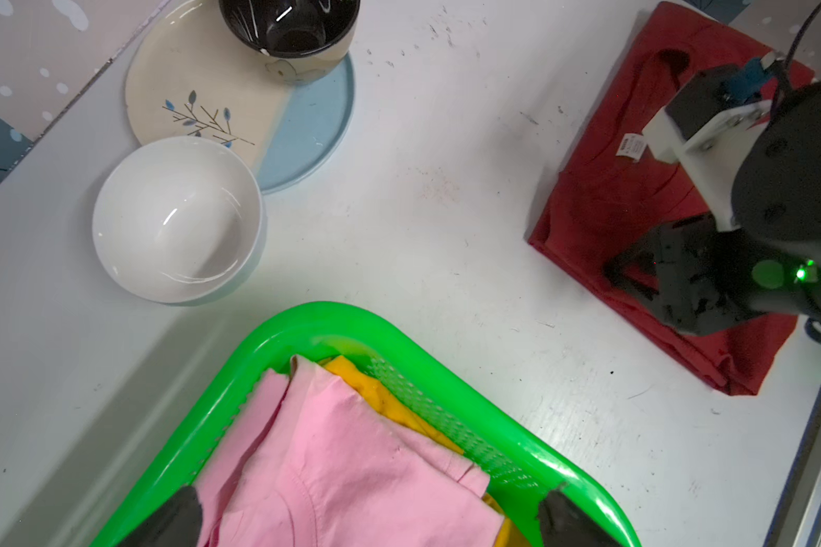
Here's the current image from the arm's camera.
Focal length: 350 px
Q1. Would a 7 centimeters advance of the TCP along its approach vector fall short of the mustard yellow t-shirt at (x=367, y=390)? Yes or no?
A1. Yes

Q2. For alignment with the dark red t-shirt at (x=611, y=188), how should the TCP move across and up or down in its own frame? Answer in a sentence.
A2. Move the gripper 21.9 centimeters to the right and 3.2 centimeters up.

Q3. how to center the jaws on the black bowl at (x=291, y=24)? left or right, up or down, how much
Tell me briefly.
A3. Slide 7.2 centimeters to the left and 15.5 centimeters up.

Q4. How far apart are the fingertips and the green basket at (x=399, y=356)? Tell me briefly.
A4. It's 11.5 centimeters.

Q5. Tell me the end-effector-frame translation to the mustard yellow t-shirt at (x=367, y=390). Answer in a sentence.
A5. The gripper should go 0.6 centimeters to the left, 7.7 centimeters down and 13.8 centimeters forward.

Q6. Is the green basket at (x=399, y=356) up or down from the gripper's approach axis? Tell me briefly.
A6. Go down.

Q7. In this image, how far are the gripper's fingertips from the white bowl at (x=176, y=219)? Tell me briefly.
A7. Approximately 27.5 centimeters.

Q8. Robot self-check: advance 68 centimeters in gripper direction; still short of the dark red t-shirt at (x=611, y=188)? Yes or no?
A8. No

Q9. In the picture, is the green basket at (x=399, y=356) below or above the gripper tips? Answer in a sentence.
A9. In the picture, the green basket at (x=399, y=356) is above the gripper tips.

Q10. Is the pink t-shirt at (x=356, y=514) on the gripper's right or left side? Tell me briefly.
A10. Left, I think.

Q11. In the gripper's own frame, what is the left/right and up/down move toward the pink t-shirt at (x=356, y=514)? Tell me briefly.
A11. You'd move 1.2 centimeters to the left and 13.2 centimeters down.

